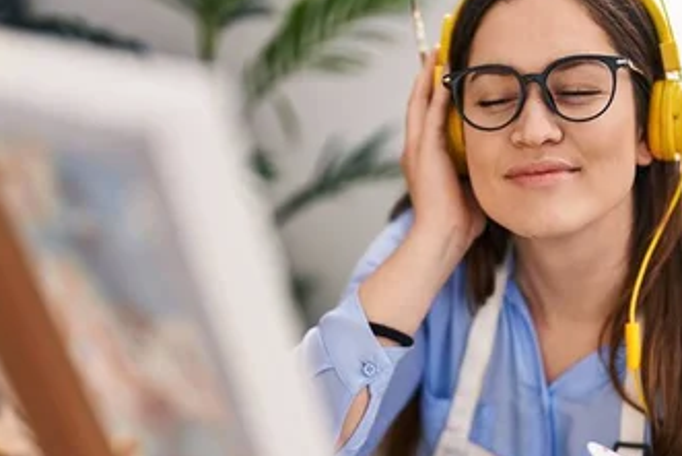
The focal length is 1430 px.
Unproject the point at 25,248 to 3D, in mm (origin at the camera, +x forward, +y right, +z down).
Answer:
(587, -126, 9)

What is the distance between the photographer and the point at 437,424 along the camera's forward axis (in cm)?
151

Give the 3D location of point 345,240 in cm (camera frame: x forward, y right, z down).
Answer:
(262, 1, 2)

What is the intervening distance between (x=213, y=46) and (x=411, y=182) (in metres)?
0.98

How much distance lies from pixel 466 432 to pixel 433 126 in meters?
0.32

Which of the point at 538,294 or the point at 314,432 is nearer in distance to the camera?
the point at 314,432

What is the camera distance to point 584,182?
1305 millimetres

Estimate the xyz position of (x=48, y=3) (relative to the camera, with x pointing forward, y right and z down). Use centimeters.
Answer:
(261, -52, -40)

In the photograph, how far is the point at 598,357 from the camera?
144 centimetres

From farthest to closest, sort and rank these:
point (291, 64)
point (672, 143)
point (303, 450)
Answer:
point (291, 64) → point (672, 143) → point (303, 450)

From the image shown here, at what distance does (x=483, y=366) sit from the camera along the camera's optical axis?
148 cm

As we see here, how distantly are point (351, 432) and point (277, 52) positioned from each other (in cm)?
102

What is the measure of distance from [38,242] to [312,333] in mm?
804

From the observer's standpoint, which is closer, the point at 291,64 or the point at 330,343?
the point at 330,343

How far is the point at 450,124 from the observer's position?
1419 millimetres

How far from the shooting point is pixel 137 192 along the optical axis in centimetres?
55

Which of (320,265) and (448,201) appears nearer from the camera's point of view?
(448,201)

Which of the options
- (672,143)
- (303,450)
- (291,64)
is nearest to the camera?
(303,450)

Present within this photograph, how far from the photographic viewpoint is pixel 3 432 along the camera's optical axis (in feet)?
2.55

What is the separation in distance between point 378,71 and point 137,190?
1.93 meters

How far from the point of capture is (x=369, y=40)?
7.95ft

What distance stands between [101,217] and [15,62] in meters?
0.07

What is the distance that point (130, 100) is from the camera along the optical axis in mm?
529
